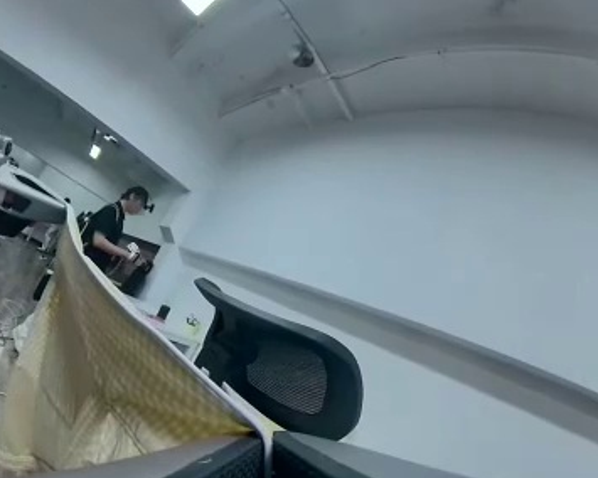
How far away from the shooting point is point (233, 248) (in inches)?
89.43

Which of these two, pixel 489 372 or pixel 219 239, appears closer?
pixel 489 372

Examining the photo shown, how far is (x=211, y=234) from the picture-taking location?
2633 millimetres

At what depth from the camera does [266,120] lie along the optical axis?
3.101 metres

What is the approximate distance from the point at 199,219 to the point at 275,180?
1.109 metres

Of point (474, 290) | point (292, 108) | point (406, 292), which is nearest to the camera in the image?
point (474, 290)

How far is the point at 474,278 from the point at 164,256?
10.304 feet

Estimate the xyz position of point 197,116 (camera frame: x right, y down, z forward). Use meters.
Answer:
(-1.251, -1.630, 3.178)

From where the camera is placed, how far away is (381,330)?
1292 millimetres

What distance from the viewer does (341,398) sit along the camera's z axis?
0.958 feet

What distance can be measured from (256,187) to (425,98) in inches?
66.68

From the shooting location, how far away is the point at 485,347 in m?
0.932

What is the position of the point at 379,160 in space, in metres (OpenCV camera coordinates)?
(0.598, -0.595, 1.935)

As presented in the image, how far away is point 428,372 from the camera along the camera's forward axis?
105.4cm

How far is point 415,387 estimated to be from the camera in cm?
103.9

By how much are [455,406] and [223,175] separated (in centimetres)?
329.6

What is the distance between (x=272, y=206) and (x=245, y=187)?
62.8cm

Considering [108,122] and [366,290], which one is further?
[108,122]

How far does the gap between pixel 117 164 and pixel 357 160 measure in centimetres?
491.8

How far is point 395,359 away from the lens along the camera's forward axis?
1166 millimetres

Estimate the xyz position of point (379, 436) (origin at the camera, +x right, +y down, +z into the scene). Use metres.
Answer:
(0.417, 0.912, 0.962)

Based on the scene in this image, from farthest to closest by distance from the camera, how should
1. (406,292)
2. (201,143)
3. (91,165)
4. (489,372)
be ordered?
(91,165) → (201,143) → (406,292) → (489,372)

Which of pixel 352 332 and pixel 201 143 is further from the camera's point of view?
pixel 201 143
